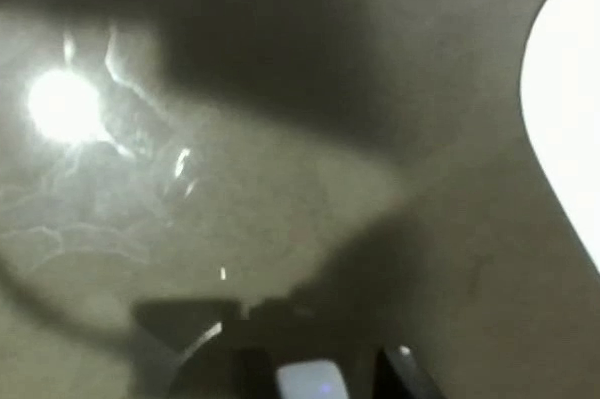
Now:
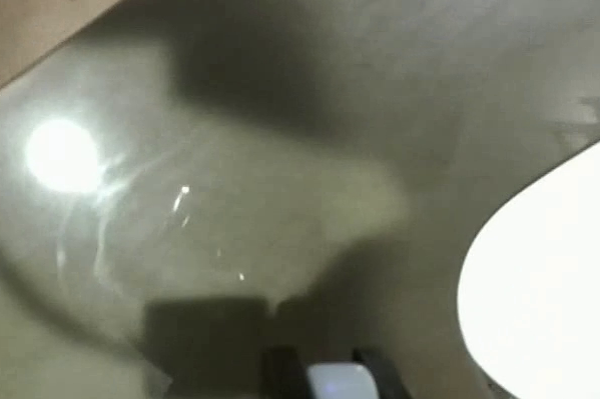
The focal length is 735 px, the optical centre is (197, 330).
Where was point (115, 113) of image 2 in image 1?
out of view
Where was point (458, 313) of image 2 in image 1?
[519, 101]
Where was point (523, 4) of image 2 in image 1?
out of view
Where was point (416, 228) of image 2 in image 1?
out of view
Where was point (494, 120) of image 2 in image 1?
out of view
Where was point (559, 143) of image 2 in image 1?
out of view
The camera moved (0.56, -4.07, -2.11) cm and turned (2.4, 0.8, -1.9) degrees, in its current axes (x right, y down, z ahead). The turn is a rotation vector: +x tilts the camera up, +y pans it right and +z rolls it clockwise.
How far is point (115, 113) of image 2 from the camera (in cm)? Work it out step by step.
In image 1: out of view, so can't triangulate
Depth by eye ≈ 18.5 cm
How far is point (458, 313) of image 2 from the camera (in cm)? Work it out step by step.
In image 1: (519, 101)
Lens distortion: small
With the camera's turn undone = (519, 101) rotated by (-2.4, -0.8, 1.9) degrees = (510, 146)
Shift in y = 146 - 313 = -167 px
Pixels from centre = 146 - 330 = -184 px
Depth = (focal length * move down - pixels from centre * move ahead) / shift = (735 * (-4.07) - (-184) * (-2.11)) / (-167) = (-2991.45 - 388.24) / (-167) = -3379.69 / (-167) = 20.2 cm
